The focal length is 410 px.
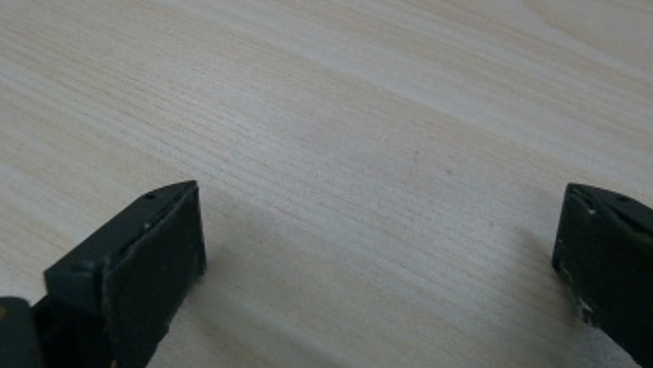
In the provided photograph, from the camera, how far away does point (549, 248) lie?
0.10 m

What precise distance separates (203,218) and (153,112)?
0.04 meters

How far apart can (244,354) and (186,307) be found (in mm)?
18

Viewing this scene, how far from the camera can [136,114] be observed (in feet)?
0.41

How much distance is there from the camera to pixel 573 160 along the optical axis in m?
0.11

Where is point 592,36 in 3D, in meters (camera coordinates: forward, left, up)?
(0.133, -0.091, 0.051)

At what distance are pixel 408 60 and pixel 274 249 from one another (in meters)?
0.07

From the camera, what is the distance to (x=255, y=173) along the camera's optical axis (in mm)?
114

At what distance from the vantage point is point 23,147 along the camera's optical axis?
121 millimetres

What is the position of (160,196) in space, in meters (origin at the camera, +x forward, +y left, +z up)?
(0.077, 0.031, -0.002)

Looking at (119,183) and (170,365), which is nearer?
(170,365)

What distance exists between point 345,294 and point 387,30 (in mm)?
90

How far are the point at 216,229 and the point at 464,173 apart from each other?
0.227 ft

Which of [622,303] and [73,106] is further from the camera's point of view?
[73,106]

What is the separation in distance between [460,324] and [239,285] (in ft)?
0.18

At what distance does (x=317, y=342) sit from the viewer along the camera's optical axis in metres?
0.09

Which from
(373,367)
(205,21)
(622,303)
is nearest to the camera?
(622,303)

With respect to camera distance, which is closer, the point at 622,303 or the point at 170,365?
the point at 622,303

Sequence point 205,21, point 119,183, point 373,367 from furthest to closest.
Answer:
1. point 205,21
2. point 119,183
3. point 373,367

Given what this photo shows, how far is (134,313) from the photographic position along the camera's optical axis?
62 millimetres

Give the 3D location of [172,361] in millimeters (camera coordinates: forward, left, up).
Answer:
(94, 35, -40)

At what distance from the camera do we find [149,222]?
2.68 inches

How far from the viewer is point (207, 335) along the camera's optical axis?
96mm
